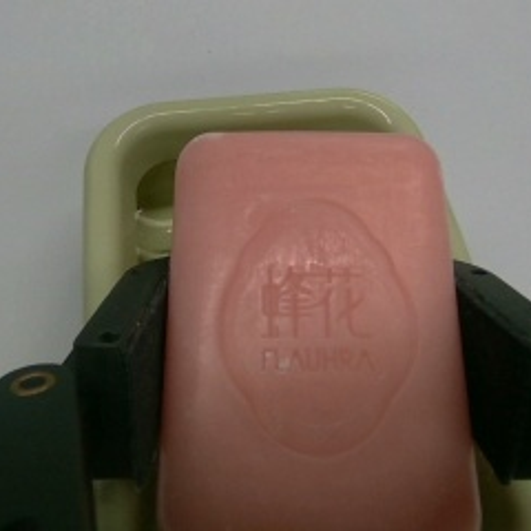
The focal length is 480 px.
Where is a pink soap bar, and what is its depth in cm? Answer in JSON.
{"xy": [315, 430], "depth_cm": 7.3}
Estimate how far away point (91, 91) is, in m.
0.164
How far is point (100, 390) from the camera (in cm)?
6.8
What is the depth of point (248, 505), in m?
0.070
